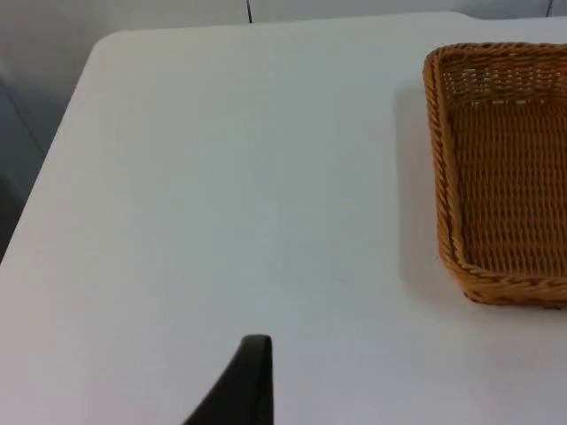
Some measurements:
At what distance from the camera does the point at column 364, row 85 appear? Roughly is fine. Say it as you would aloud. Twenty-five inches
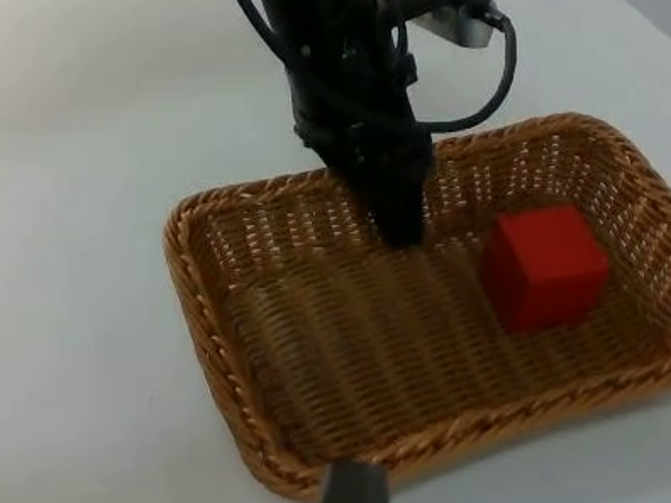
At what distance from the camera does the point at column 53, row 66 appear? Roughly is fine. Say it as you would aloud. Twenty-nine inches
